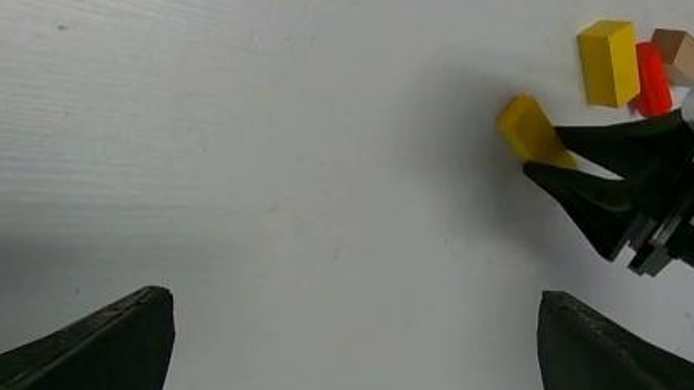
Q1. Depth of the small yellow block at [607, 42] from the viewer, in cm? Digits only.
A1. 40.8

Q2. In this image, is the small yellow block at [607, 42] narrower than 7 cm?
A2. Yes

Q3. How long is the small yellow block at [607, 42] from one end to the other, in cm? Digits only.
A3. 5.4

Q4. Compute the depth of the wood block at [684, 56] in camera coordinates. (Unit: cm) Digits only.
A4. 45.7

